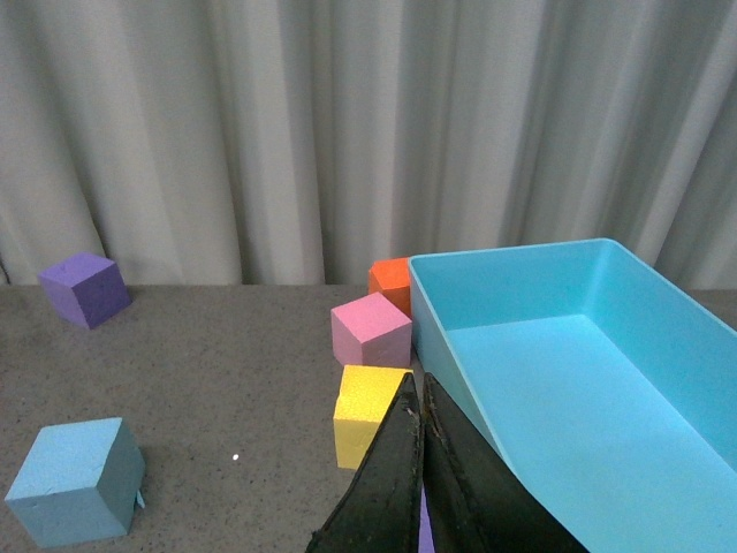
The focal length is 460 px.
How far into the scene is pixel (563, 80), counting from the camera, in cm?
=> 53.4 cm
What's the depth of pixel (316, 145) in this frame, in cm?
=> 54.9 cm
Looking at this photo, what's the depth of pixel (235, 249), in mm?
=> 604 mm
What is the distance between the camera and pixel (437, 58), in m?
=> 0.523 m
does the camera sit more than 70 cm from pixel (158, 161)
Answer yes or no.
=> no
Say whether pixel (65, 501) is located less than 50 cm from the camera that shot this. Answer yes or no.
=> yes
